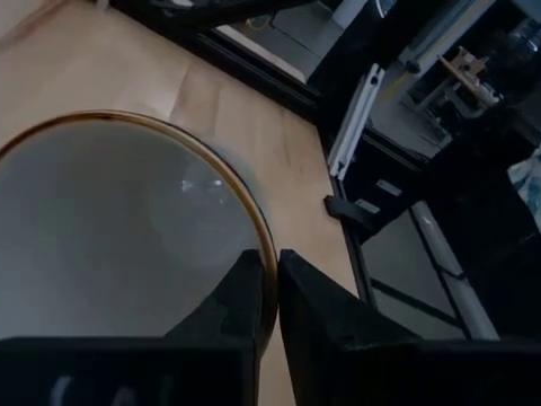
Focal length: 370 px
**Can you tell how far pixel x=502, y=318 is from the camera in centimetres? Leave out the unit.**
217.3

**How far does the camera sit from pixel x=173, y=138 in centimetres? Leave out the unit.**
9.4

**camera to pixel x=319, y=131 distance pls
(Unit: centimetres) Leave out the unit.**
51.4

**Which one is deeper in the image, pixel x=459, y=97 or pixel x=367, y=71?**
pixel x=459, y=97

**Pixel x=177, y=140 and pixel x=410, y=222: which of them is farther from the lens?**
pixel x=410, y=222

